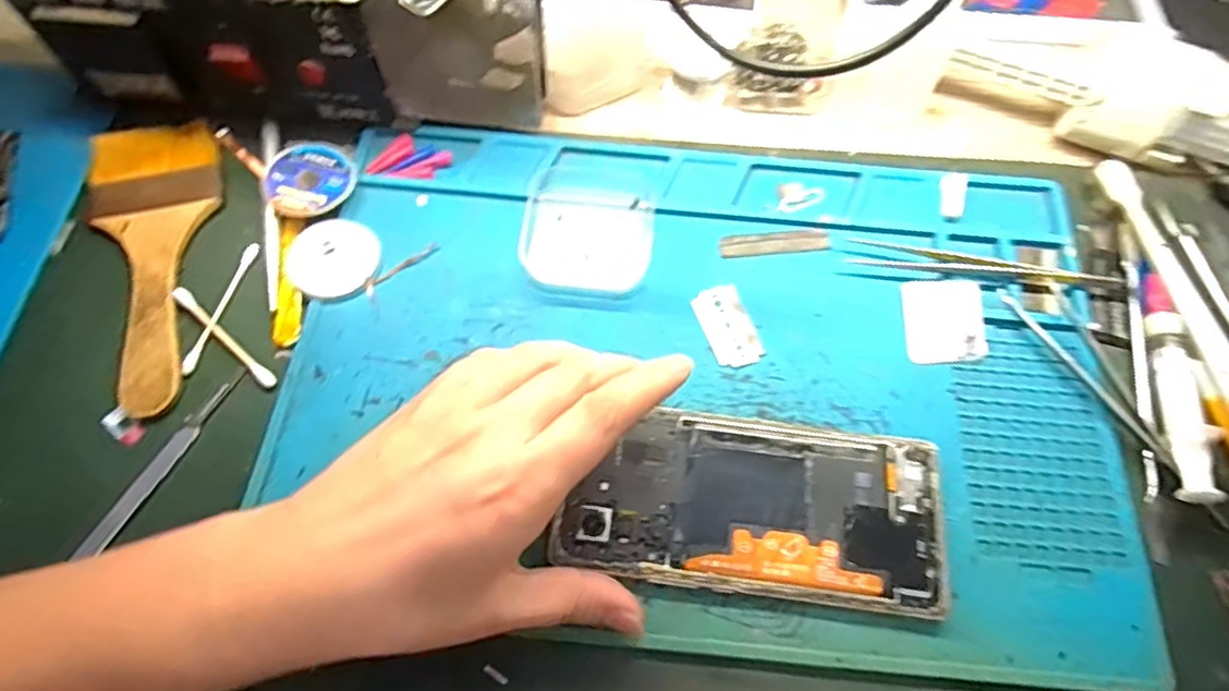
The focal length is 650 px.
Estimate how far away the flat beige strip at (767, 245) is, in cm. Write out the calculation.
Edges: (718, 248), (829, 239)
Actual span across the view ≈ 5.7 cm
Span in the image = √((829 − 718)² + (248 − 239)²) = 111 px
Depth = focal length × actual span ÷ span in the image = 650 × 5.7 ÷ 111 = 33.4 cm
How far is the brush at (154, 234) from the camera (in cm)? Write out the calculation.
Edges: (154, 127), (154, 418)
Actual span across the view ≈ 14.2 cm
Span in the image = 418 − 127 = 291 px
Depth = focal length × actual span ÷ span in the image = 650 × 14.2 ÷ 291 = 31.7 cm
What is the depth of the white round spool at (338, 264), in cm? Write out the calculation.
Edges: (285, 258), (381, 258)
Actual span across the view ≈ 4.7 cm
Span in the image = 381 − 285 = 96 px
Depth = focal length × actual span ÷ span in the image = 650 × 4.7 ÷ 96 = 31.8 cm
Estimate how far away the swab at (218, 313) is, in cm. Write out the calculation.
Edges: (256, 243), (182, 376)
Actual span across the view ≈ 7.4 cm
Span in the image = √((256 − 182)² + (376 − 243)²) = 152 px
Depth = focal length × actual span ÷ span in the image = 650 × 7.4 ÷ 152 = 31.6 cm
